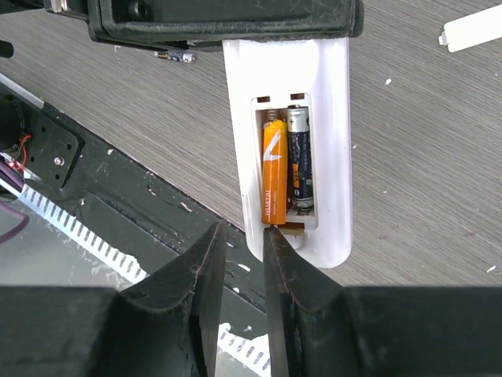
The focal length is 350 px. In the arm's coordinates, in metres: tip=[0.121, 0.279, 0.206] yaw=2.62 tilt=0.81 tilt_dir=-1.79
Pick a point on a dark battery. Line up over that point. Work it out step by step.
Dark battery: pixel (301, 194)
Where the gripper would land: (248, 229)
Gap right in the picture ≈ 0.024 m
Gap up in the picture ≈ 0.017 m
Picture right, in the arm's axes = (cos(yaw), sin(yaw)) = (cos(2.62), sin(2.62)) = (-0.867, 0.498)
Picture up, in the arm's axes = (-sin(yaw), cos(yaw)) = (-0.498, -0.867)
Move = gap right · picture right + gap up · picture up = 0.024 · (-0.867, 0.498) + 0.017 · (-0.498, -0.867) = (-0.029, -0.003) m
Goal = tip + move = (0.121, 0.279) + (-0.029, -0.003) = (0.092, 0.276) m
Distance to move = √((-0.029)² + (-0.003)²) = 0.029 m
Lined up to begin with (within 0.02 m)? 0.029 ≥ 0.02, so no
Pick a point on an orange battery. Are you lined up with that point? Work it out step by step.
Orange battery: pixel (275, 141)
Where the gripper would land: (248, 229)
Gap right in the picture ≈ 0.014 m
Gap up in the picture ≈ 0.039 m
Picture right, in the arm's axes = (cos(yaw), sin(yaw)) = (cos(2.62), sin(2.62)) = (-0.867, 0.498)
Picture up, in the arm's axes = (-sin(yaw), cos(yaw)) = (-0.498, -0.867)
Move = gap right · picture right + gap up · picture up = 0.014 · (-0.867, 0.498) + 0.039 · (-0.498, -0.867) = (-0.032, -0.027) m
Goal = tip + move = (0.121, 0.279) + (-0.032, -0.027) = (0.089, 0.252) m
Distance to move = √((-0.032)² + (-0.027)²) = 0.042 m
Lined up (within 0.02 m)? 0.042 ≥ 0.02, so no
